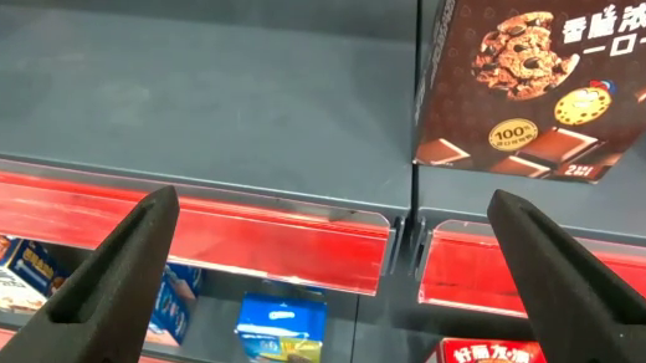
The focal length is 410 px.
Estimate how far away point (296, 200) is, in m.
0.202
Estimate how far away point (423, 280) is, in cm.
20.3
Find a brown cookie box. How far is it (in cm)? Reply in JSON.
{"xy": [465, 106], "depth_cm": 17.5}
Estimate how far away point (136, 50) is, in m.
0.269
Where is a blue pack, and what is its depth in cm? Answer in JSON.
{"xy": [280, 330], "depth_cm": 45.1}
